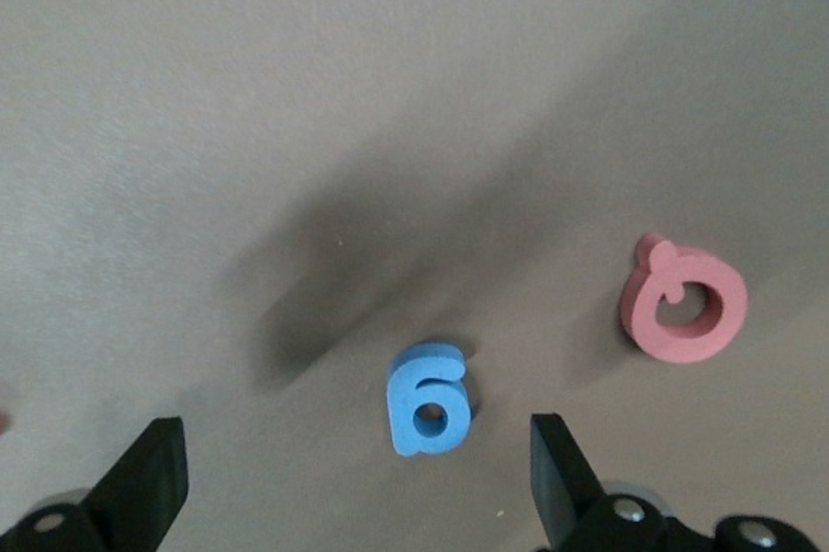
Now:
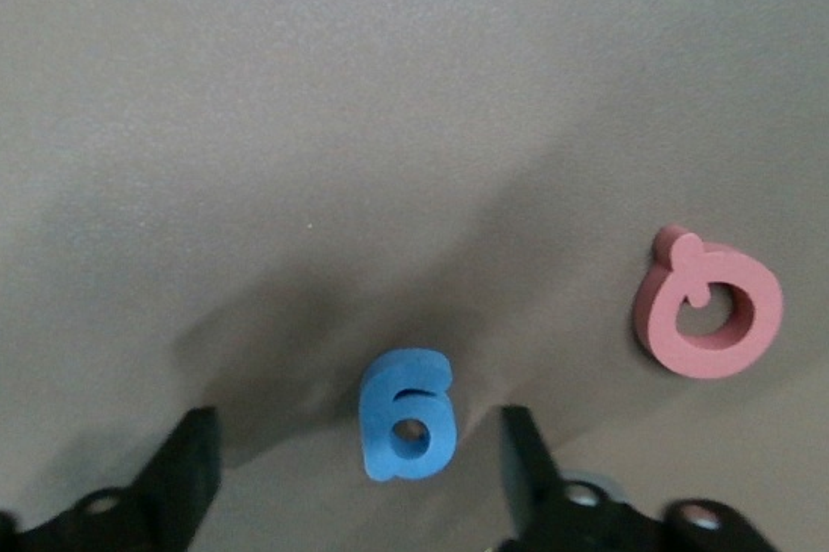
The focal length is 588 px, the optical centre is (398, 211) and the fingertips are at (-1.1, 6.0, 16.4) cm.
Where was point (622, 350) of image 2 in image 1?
[610, 338]
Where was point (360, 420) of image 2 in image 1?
[388, 405]
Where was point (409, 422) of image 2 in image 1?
[429, 406]
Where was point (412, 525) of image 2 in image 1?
[432, 491]
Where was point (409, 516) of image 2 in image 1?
[430, 483]
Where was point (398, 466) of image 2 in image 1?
[421, 443]
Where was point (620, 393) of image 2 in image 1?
[609, 374]
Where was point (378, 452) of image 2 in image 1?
[404, 432]
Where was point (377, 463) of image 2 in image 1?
[403, 441]
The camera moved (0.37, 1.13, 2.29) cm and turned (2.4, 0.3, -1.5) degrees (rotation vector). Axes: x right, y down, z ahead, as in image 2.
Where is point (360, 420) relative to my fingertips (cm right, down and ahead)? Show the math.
Match in image 1: (388, 405)
Lens distortion: small
Corrected for the turn = (388, 405) rotated by (-2.4, -0.3, 1.5) degrees = (379, 432)
Shift in x = 379 - 360 = 19 px
Pixels from centre = 379 - 398 = -19 px
Depth = (focal length · move right - pixels from centre · move ahead) / shift = (588 · 0.37 - (-19) · 2.29) / 19 = (217.56 - (-43.51)) / 19 = 261.07 / 19 = 13.7 cm
Right of the camera = (x - centre x) · depth / focal length = (360 - 398) · 13.7 / 588 = -0.9 cm
Down from the camera = (y - centre y) · depth / focal length = (420 - 211) · 13.7 / 588 = 4.9 cm
From the fingertips = (right, down, depth) - fingertips = (-0.9, 4.9, 13.7) - (-1.1, 6.0, 16.4) = (0.2, -1.1, -2.7) cm
Would the fingertips close on that exact spot? maybe
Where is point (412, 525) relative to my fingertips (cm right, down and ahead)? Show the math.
Match in image 1: (432, 491)
Lens distortion: small
Corrected for the turn = (432, 491) rotated by (-2.4, -0.3, 1.5) degrees = (422, 523)
Shift in x = 422 - 412 = 10 px
Pixels from centre = 422 - 398 = 24 px
Depth = (focal length · move right - pixels from centre · move ahead) / shift = (588 · 0.37 - 24 · 2.29) / 10 = (217.56 - 54.96) / 10 = 162.6 / 10 = 16.3 cm
Right of the camera = (x - centre x) · depth / focal length = (412 - 398) · 16.3 / 588 = 0.4 cm
Down from the camera = (y - centre y) · depth / focal length = (525 - 211) · 16.3 / 588 = 8.7 cm
From the fingertips = (right, down, depth) - fingertips = (0.4, 8.7, 16.3) - (-1.1, 6.0, 16.4) = (1.5, 2.7, -0.1) cm
Would the fingertips close on that exact spot? no
